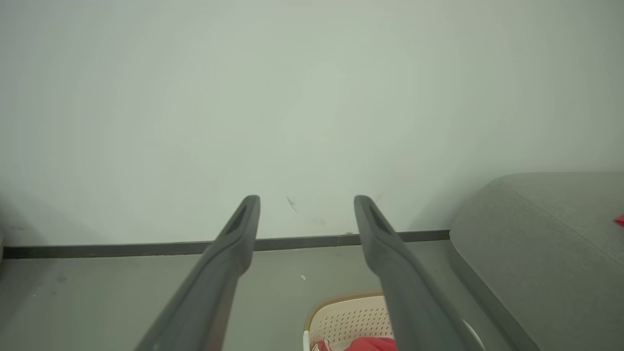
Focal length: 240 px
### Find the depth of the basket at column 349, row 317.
46.4 centimeters

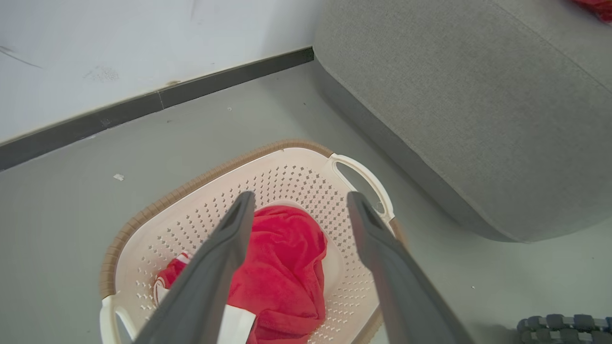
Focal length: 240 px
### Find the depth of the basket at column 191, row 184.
24.3 centimeters

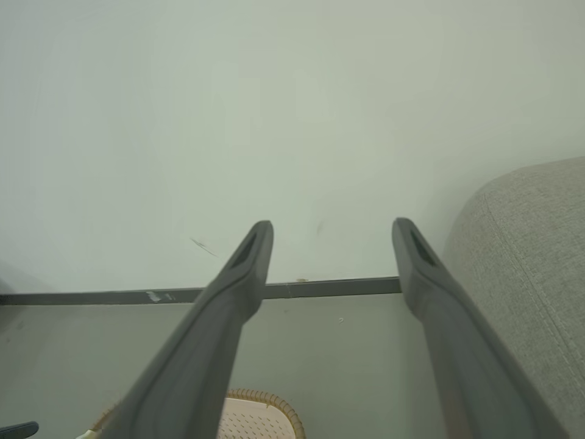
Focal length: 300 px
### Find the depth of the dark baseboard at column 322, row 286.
64.3 centimeters

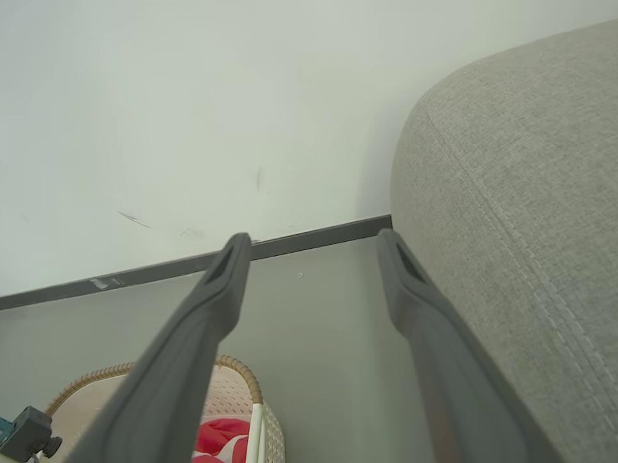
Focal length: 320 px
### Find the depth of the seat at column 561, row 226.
14.5 centimeters

